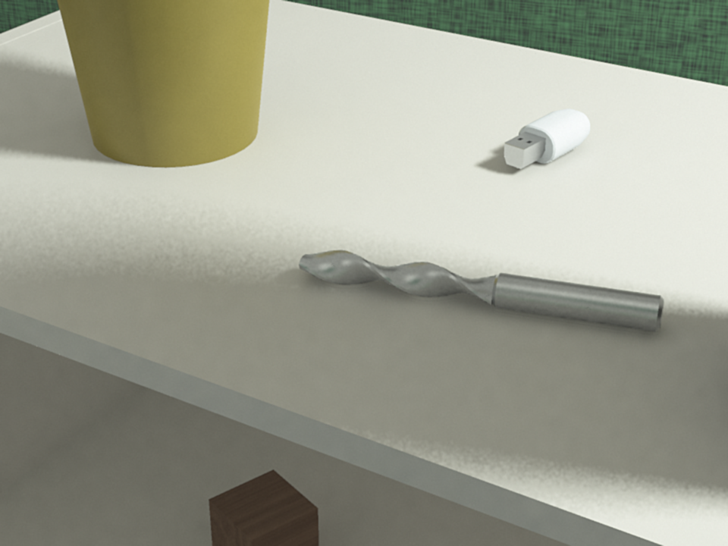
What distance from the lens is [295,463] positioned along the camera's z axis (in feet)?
2.044

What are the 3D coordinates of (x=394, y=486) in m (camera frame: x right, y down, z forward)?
(0.014, 0.097, 0.608)

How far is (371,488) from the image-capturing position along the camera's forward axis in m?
0.607

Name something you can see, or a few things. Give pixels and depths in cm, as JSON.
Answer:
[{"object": "plug", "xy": [547, 138], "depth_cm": 42.9}]

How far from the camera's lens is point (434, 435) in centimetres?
30.6

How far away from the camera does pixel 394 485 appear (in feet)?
1.997

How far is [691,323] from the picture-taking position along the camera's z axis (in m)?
0.348

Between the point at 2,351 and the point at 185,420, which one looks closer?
the point at 2,351

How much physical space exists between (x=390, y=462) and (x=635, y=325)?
8.0 centimetres

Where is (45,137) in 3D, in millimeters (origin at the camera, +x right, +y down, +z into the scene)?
(-109, -46, 454)

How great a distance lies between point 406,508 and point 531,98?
0.676 ft

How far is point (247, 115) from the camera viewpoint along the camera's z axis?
1.442 ft

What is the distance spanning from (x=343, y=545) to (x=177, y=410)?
0.131m

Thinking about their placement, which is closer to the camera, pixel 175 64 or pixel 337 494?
pixel 175 64

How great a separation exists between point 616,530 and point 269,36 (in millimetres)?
319

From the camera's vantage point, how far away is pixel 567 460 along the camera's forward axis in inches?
11.71

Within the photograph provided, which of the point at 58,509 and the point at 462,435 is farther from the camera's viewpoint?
the point at 58,509

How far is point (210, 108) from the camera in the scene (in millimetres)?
425
